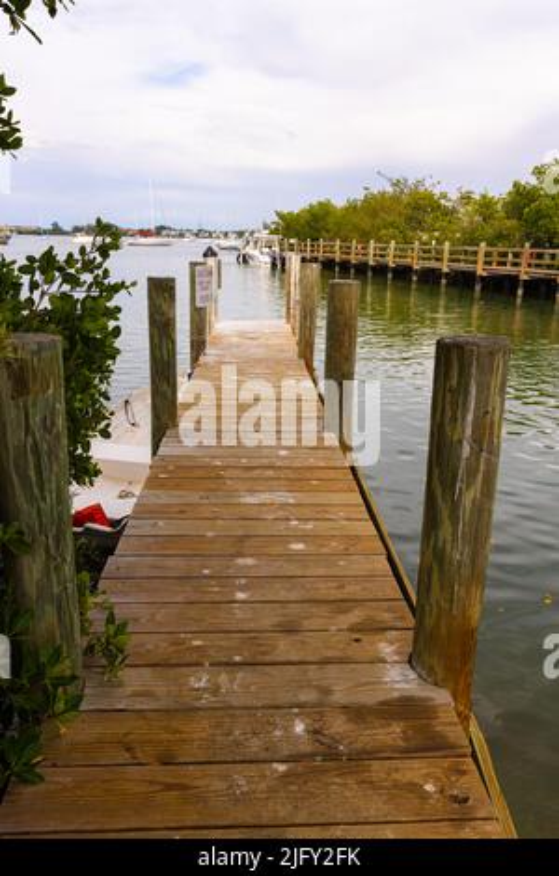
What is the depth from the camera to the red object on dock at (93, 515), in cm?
582.8
